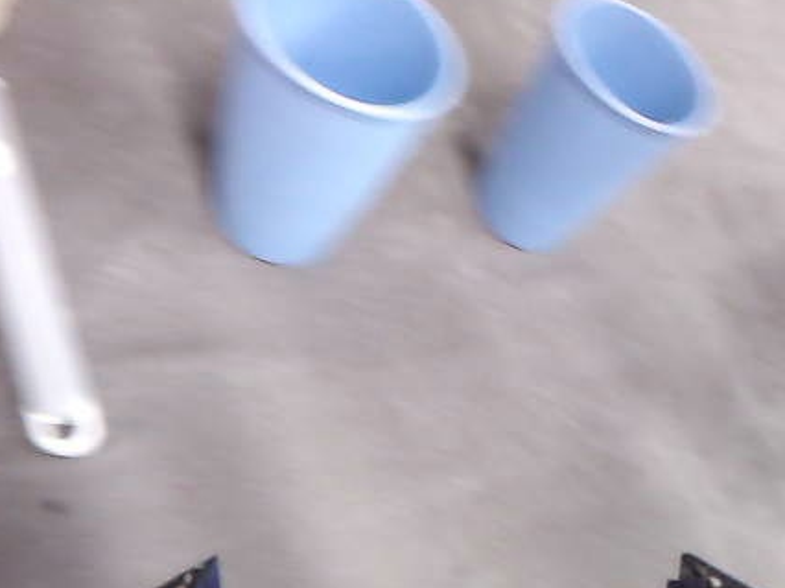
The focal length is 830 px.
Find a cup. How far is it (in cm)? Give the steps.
Pixel: (533, 177)
Endpoints: (516, 98), (654, 164)
Apparent size = √((654 − 516)² + (164 − 98)²) = 153 px
Actual size ≈ 7.2 cm
Distance = focal length × actual size ÷ apparent size = 830 × 7.2 ÷ 153 = 39.1 cm
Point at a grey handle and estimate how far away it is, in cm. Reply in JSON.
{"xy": [61, 415], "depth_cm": 29.8}
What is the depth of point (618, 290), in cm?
47.1
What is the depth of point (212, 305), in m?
0.35
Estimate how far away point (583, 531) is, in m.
0.38
